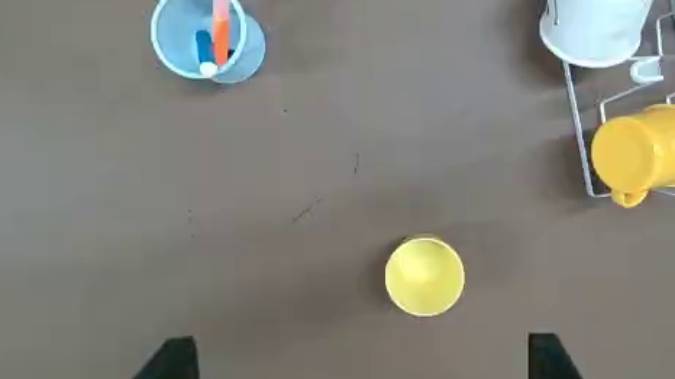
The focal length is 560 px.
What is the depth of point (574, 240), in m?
0.618
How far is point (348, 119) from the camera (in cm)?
61.7
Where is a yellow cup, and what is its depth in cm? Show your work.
Position in the image: (426, 275)
Edge pixels: (384, 277), (465, 277)
Apparent size = 465 - 384 = 81 px
Real size ≈ 7.9 cm
Distance from the camera = focal length * real size / apparent size = 560 * 7.9 / 81 = 54.6 cm
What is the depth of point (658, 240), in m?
0.616
